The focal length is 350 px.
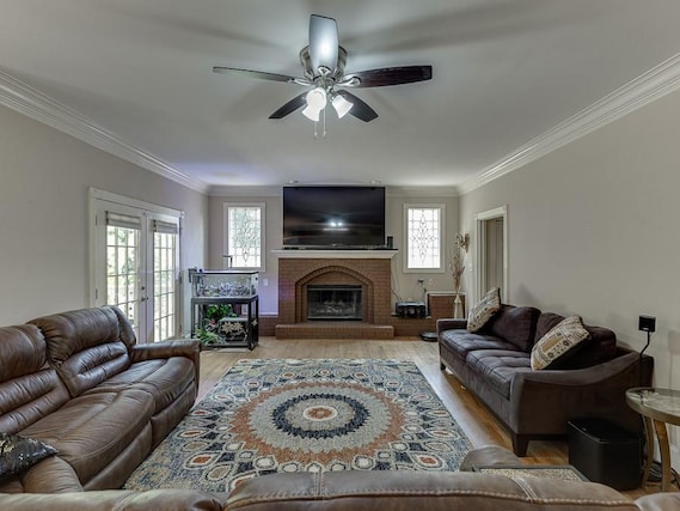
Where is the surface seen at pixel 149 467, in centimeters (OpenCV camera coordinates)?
(-131, 146, 233)

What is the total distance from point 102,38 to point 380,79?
167 centimetres

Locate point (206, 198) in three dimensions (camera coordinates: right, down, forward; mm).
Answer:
(-2575, -1097, 6519)

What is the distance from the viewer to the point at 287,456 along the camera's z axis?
98.2 inches

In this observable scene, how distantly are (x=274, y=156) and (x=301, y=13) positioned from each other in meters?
2.80

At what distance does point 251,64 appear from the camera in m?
2.35

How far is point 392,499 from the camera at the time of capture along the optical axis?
0.68 metres

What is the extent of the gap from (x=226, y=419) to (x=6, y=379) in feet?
5.23

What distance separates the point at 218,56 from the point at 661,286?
3430mm

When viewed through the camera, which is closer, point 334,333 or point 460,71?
point 460,71

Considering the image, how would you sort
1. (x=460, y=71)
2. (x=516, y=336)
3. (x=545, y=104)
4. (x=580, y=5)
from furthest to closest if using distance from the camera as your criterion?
(x=516, y=336) → (x=545, y=104) → (x=460, y=71) → (x=580, y=5)

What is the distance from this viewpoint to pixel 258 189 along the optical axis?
260 inches

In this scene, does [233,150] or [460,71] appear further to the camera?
[233,150]

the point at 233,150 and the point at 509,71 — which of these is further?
the point at 233,150

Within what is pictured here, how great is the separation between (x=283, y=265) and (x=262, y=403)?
130 inches

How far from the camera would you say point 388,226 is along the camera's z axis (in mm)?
6812

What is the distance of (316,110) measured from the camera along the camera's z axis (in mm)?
2270

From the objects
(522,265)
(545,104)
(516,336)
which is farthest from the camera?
(522,265)

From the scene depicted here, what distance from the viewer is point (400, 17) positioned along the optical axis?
6.13ft

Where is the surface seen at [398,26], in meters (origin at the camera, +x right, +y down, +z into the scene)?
(0.32, -1.27, 1.95)

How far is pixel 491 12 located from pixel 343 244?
4.70 meters

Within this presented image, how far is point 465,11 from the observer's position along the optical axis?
183cm

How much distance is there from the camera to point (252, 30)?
1959mm
